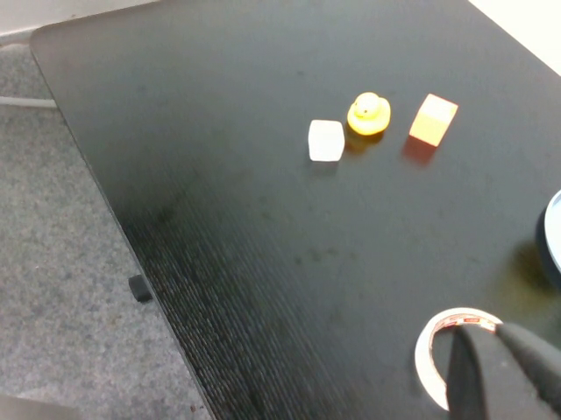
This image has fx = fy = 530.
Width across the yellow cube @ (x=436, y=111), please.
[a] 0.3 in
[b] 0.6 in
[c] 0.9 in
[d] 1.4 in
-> [d]
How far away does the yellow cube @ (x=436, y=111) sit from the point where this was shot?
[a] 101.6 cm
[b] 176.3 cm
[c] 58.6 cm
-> [c]
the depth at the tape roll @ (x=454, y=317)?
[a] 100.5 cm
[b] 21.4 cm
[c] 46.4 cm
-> [c]
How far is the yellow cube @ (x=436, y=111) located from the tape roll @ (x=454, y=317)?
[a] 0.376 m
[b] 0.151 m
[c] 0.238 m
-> [c]
